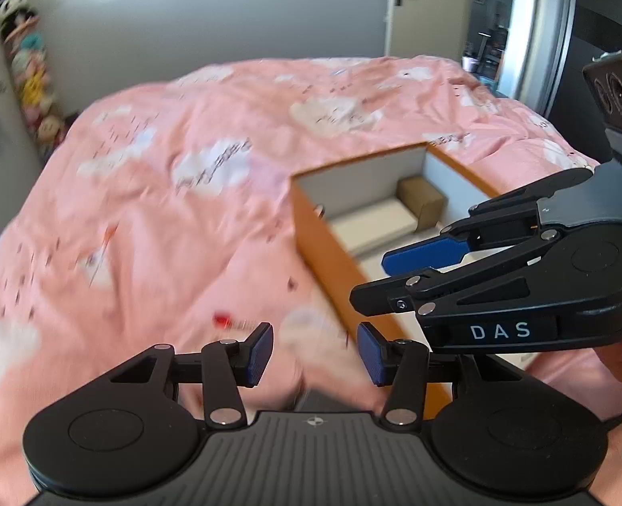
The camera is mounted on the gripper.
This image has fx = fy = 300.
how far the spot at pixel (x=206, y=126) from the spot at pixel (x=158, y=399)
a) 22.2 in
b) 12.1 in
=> a
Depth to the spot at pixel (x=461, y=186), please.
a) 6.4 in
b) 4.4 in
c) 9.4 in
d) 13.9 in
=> d
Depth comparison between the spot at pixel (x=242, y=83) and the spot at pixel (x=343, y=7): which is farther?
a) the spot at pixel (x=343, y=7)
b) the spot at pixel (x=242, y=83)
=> a
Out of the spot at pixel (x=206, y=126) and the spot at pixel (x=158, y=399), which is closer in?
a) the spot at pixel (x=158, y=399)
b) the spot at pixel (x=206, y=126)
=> a
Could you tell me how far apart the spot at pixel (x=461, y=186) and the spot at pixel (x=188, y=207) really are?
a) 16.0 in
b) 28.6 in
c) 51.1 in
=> a
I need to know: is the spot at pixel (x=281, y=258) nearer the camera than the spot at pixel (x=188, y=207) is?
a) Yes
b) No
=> a
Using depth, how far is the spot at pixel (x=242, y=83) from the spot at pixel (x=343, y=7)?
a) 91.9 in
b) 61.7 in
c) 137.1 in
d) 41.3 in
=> b
